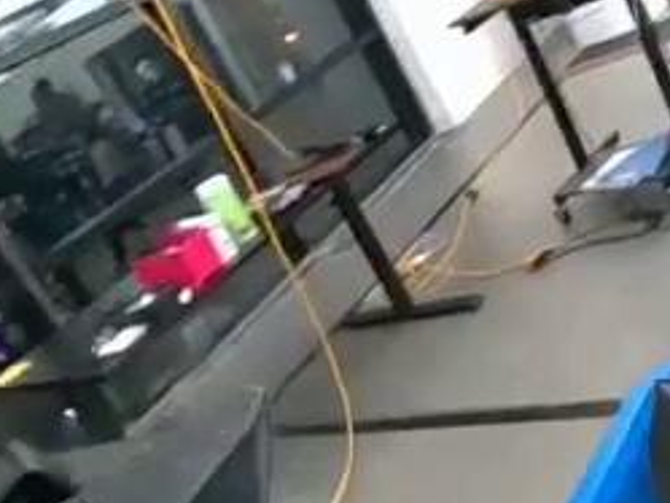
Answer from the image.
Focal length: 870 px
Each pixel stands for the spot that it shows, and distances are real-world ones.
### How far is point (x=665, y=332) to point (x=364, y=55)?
roughly 143.7 inches

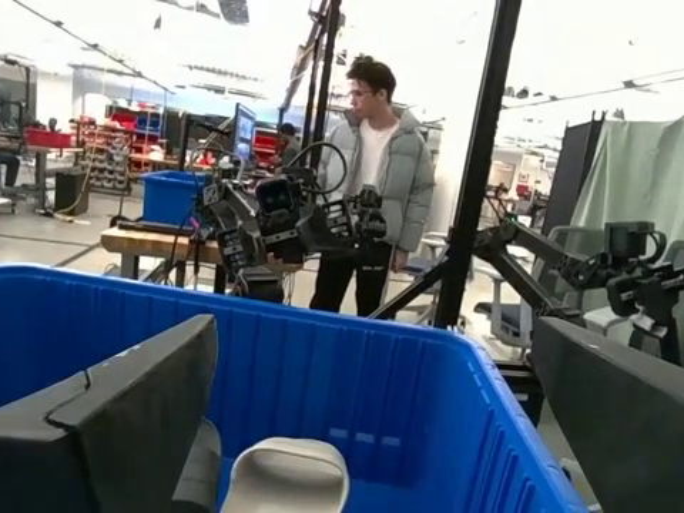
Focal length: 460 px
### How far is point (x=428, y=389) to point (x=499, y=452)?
roughly 6.9 inches

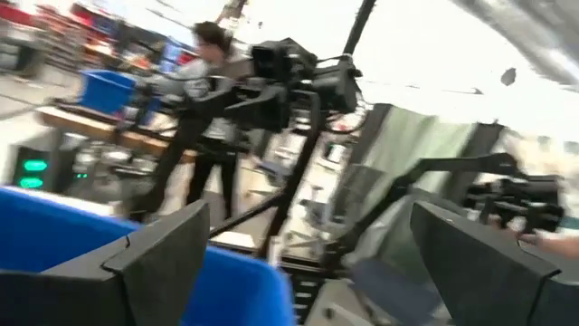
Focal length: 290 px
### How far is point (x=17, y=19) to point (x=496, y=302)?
roughly 237.9 inches

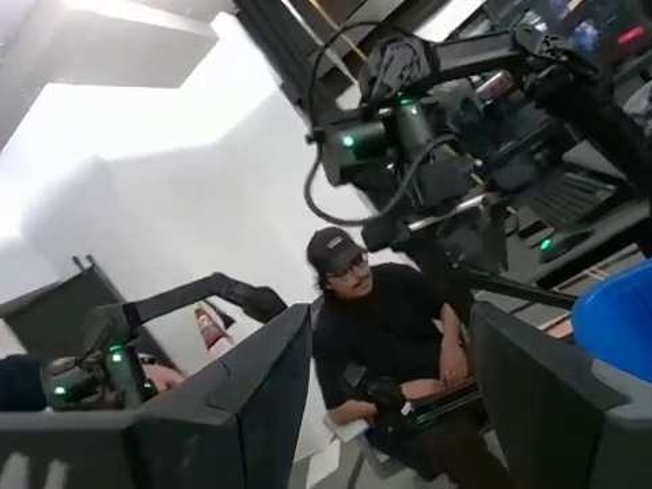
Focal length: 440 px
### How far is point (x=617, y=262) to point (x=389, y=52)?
roughly 29.3 inches

